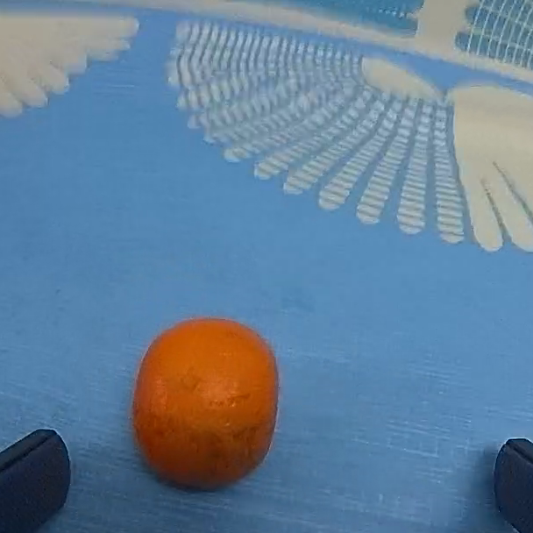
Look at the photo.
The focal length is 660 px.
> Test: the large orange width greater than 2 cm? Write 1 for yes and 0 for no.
1
